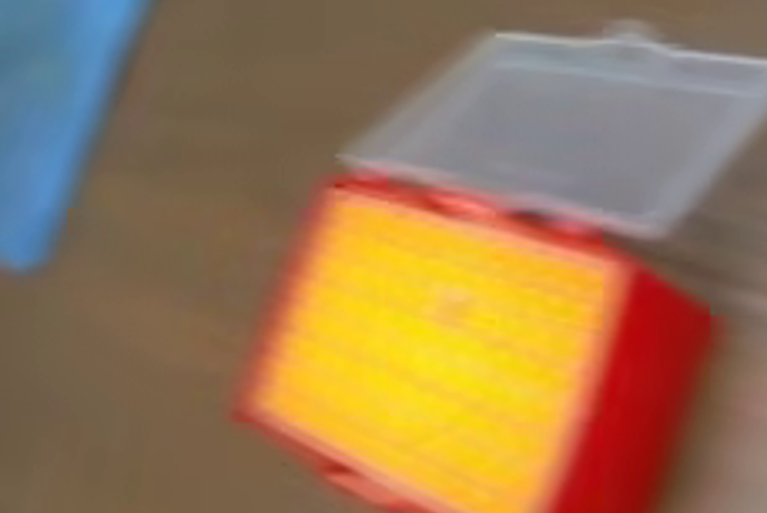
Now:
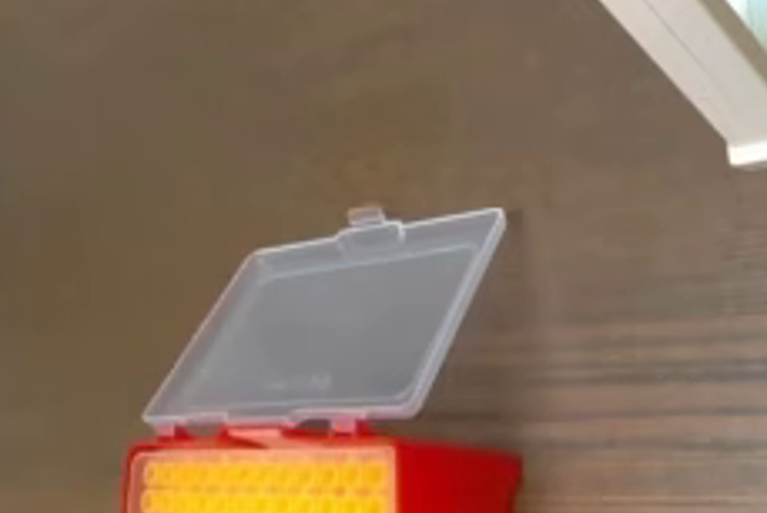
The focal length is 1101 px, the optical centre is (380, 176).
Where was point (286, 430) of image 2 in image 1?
[498, 213]
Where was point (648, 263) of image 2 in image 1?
out of view
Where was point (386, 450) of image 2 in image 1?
[606, 266]
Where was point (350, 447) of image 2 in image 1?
[564, 250]
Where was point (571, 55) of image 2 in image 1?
out of view
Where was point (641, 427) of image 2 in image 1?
out of view
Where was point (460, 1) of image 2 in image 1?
out of view
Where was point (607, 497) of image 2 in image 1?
out of view
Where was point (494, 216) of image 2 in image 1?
out of view
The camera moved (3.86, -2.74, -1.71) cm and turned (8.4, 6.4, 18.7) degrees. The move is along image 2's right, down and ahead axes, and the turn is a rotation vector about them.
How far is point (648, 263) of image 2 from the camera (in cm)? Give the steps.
In image 1: out of view, so can't triangulate
Depth ≈ 33.4 cm
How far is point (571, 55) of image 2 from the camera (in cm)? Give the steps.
In image 1: out of view, so can't triangulate
Depth ≈ 37.5 cm
